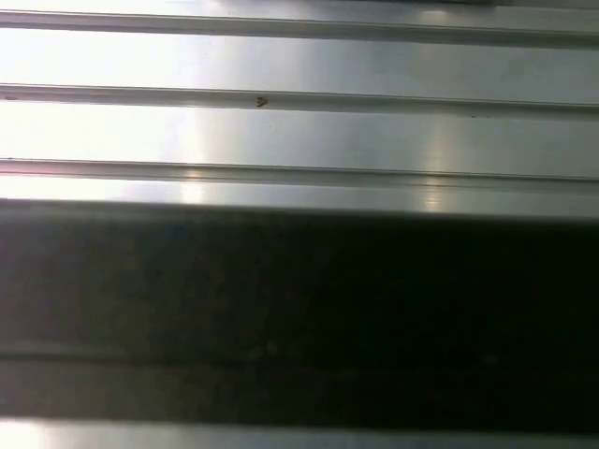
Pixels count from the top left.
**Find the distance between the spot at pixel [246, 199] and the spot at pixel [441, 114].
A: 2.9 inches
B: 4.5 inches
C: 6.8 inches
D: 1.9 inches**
B

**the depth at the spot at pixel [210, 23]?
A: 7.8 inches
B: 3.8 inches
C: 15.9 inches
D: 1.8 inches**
A

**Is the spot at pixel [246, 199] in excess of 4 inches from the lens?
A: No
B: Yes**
B

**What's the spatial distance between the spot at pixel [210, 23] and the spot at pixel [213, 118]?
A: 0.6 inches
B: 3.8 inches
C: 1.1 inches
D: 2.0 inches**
D

